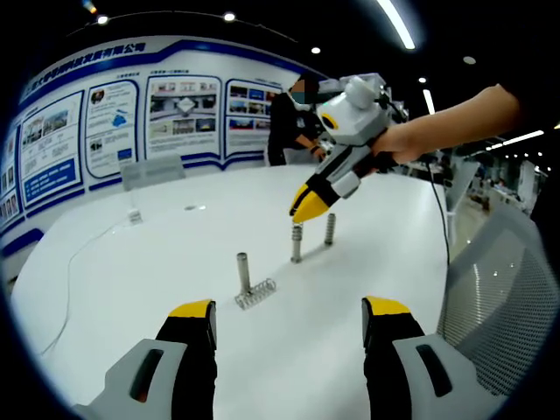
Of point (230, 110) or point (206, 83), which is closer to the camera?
point (206, 83)

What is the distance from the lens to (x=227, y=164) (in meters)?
2.31

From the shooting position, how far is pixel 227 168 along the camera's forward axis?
2.31 m

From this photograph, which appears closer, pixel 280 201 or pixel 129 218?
pixel 129 218

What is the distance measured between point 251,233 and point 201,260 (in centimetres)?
12.3

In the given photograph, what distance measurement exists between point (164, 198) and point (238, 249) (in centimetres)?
49.2

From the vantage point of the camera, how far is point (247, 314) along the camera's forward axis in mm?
183

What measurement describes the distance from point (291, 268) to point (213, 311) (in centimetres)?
18.2

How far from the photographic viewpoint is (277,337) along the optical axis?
0.16 meters

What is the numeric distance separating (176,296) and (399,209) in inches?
24.57

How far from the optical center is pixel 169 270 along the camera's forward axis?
0.24m

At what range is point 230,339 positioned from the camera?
150 mm

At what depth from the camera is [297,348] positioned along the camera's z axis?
144 mm

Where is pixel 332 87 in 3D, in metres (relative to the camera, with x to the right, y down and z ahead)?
(0.694, -1.865, 2.181)

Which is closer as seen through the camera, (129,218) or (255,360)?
(255,360)

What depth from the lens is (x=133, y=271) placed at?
0.22 meters

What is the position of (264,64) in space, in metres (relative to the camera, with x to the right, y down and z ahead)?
(-0.307, -2.222, 2.065)

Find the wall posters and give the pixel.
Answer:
(105, 115)
